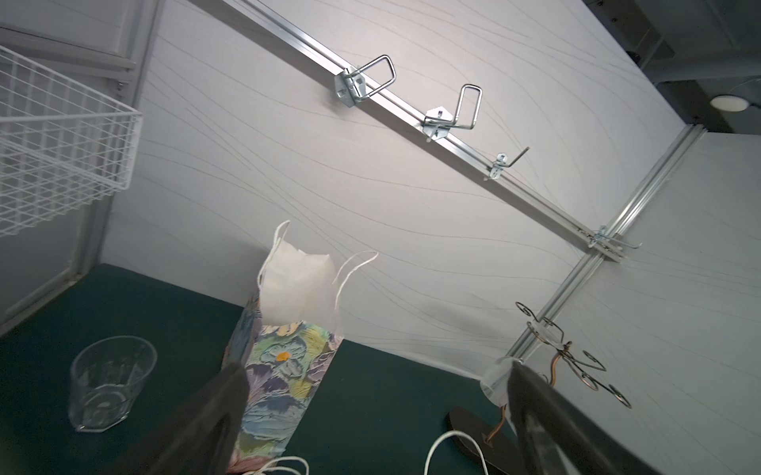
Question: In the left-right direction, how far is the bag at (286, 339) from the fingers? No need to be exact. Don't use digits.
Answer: Left by four inches

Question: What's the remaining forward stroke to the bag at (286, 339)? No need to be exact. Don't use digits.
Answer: Seven inches

